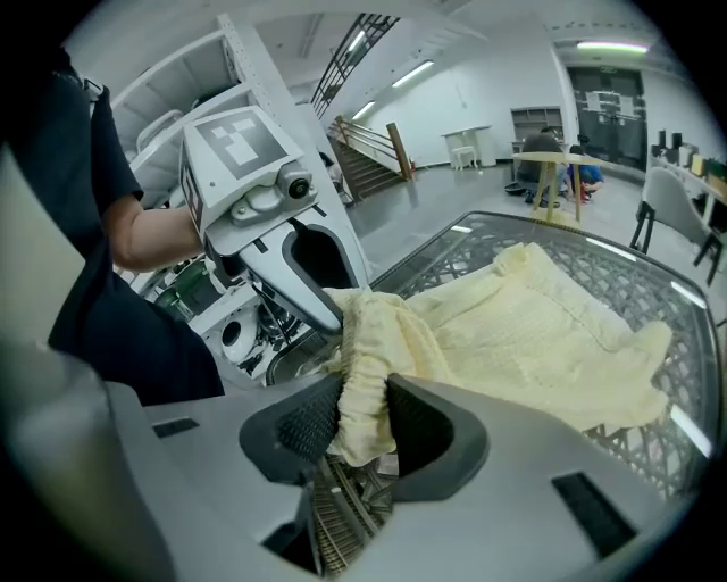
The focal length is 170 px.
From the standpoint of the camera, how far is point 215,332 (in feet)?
3.27

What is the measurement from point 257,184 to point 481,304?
0.25 meters

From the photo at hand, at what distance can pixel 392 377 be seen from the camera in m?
0.10

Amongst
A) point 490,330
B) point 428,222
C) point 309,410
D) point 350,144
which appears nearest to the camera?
point 309,410

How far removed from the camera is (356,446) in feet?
0.26

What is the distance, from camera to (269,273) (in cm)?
11.3

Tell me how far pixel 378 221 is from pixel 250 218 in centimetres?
247.7

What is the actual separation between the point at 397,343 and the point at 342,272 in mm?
81

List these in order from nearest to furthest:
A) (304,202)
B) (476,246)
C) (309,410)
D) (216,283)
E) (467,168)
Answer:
(309,410) → (304,202) → (476,246) → (216,283) → (467,168)

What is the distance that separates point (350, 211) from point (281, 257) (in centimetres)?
324.3

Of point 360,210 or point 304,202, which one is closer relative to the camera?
point 304,202

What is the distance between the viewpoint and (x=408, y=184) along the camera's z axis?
320.1cm

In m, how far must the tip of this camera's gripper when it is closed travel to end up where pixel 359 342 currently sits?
0.02

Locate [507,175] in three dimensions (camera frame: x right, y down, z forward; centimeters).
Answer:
(242.2, -196.5, 209.1)

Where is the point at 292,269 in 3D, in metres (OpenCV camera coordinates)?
(-0.054, -0.016, 0.122)

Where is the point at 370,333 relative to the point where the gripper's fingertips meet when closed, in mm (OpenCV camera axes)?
(11, -25, 5)

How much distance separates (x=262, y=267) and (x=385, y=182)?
159.67 inches

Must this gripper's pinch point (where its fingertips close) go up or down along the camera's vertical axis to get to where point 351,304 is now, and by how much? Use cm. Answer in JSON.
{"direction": "up", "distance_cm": 4.3}

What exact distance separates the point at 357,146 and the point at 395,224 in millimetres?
3579

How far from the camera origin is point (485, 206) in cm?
178.9

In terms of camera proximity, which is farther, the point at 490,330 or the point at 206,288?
the point at 206,288

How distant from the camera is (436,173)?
318.5 cm

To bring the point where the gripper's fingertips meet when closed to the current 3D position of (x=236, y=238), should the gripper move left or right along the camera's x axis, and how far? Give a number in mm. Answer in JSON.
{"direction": "left", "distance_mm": 83}

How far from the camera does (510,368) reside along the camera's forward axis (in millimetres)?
123

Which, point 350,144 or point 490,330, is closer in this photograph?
point 490,330

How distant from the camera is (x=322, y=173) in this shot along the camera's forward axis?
103.9 centimetres

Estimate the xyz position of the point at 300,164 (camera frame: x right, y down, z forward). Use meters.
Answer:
(-0.051, -0.102, 0.115)
